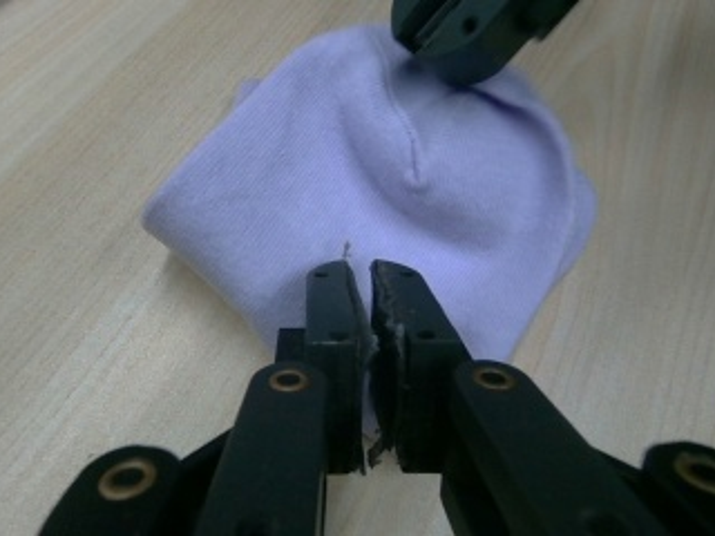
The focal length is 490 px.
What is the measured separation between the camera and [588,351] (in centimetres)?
13.2

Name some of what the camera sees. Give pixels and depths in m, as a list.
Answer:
- cloth (383, 168): 0.099 m

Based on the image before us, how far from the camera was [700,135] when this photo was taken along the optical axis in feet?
0.574

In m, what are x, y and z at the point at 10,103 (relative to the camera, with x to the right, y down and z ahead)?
(-0.096, -0.046, 0.126)

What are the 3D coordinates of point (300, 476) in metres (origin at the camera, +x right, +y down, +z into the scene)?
(-0.006, 0.023, 0.052)

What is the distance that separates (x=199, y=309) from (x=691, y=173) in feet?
0.532

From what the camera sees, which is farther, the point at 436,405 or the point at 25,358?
the point at 25,358

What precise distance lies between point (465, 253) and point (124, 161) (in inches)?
3.63

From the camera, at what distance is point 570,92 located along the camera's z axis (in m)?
0.172

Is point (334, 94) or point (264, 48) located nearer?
point (334, 94)

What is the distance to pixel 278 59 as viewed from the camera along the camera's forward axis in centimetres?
15.3

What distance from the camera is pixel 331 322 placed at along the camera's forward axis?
0.257ft

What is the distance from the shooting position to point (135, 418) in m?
0.101

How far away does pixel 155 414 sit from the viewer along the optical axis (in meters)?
0.103

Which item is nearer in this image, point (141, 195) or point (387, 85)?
point (387, 85)

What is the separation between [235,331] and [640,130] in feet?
0.494

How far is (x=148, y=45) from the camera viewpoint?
0.144 metres

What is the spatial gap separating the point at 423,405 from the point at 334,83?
0.209ft
